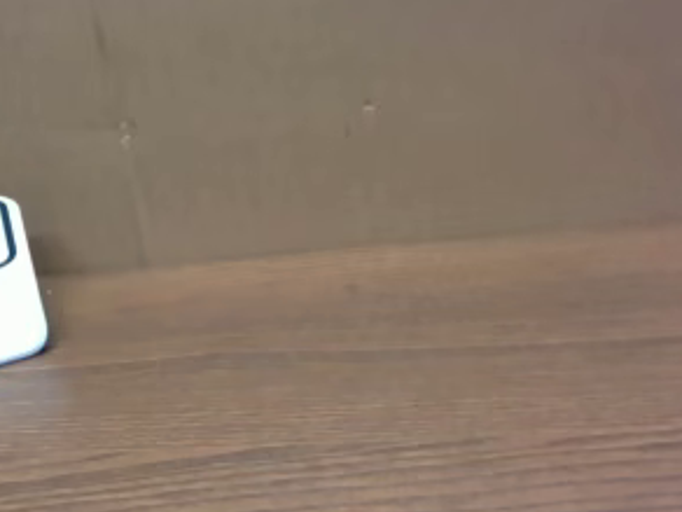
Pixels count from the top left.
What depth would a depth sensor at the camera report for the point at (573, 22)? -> 579 millimeters
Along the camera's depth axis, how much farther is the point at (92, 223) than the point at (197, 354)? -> 130 millimeters
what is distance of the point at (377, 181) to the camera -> 623 millimeters
